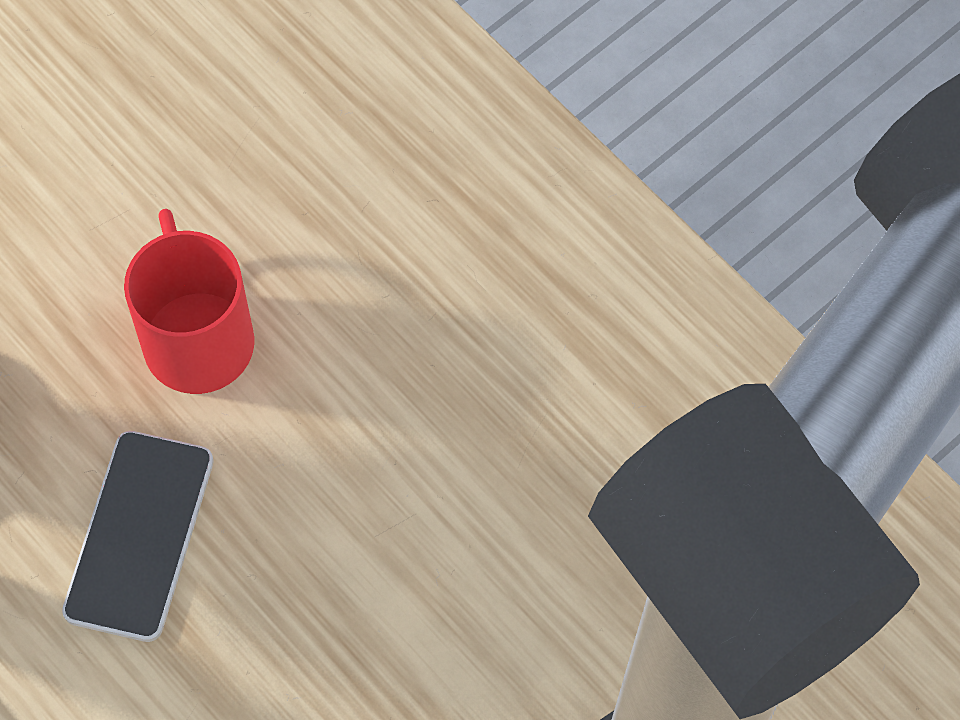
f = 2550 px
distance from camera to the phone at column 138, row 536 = 1.72 m
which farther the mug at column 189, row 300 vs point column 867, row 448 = the mug at column 189, row 300
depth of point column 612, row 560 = 1.72 m
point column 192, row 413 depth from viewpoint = 1.77 m
